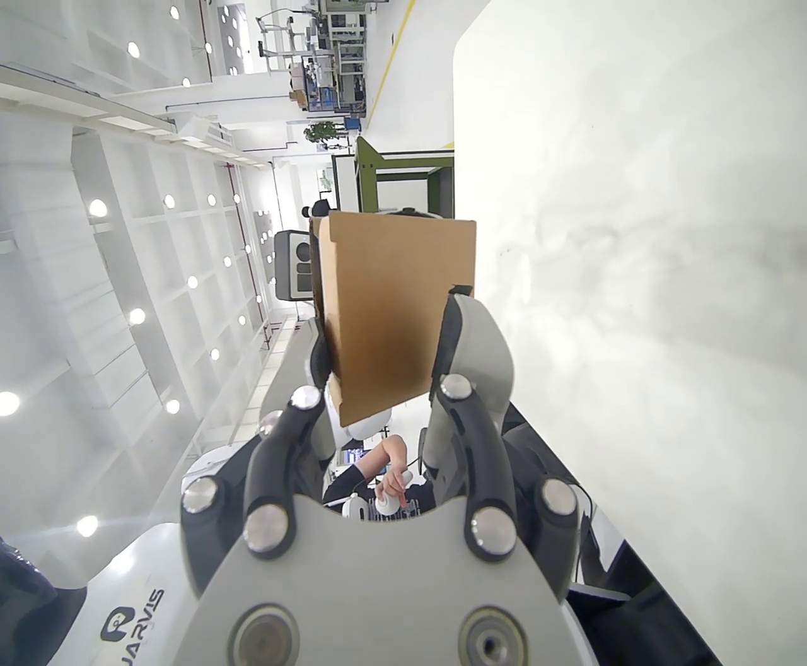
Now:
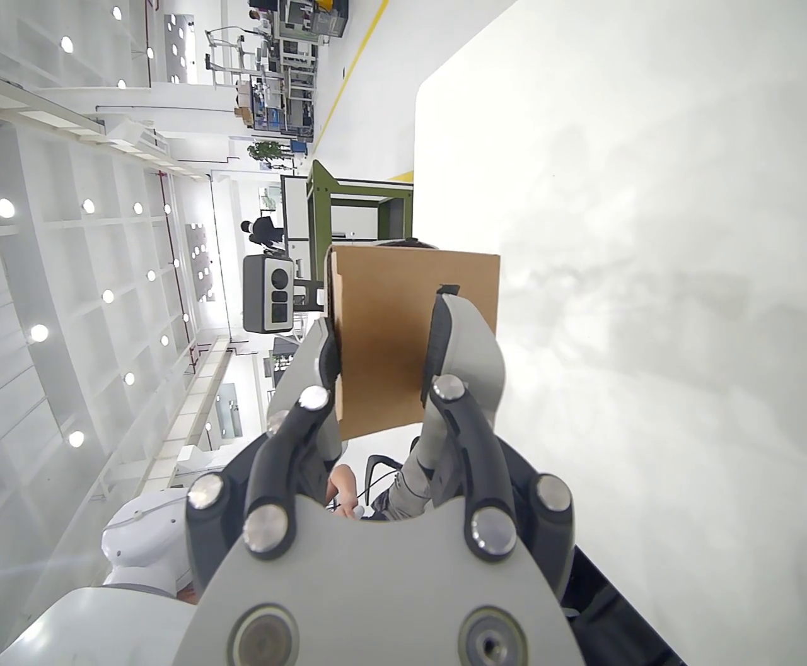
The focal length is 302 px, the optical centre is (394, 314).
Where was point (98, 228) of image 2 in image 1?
[179, 221]
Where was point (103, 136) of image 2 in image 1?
[174, 134]
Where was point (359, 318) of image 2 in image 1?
moved
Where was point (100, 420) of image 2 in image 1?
[192, 391]
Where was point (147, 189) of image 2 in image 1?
[218, 181]
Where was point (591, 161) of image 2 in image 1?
[629, 102]
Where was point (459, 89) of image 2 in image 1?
[492, 41]
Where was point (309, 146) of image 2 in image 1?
[363, 122]
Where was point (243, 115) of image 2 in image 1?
[297, 99]
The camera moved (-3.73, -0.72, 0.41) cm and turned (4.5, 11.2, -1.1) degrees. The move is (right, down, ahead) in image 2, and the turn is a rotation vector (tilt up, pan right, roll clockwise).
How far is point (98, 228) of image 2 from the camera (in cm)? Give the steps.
Same point in image 1: (179, 221)
Lens distortion: too large to triangulate
Estimated depth ≈ 411.0 cm
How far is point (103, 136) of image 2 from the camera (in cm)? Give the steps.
Same point in image 1: (174, 134)
Lens distortion: too large to triangulate
Estimated depth ≈ 360.2 cm
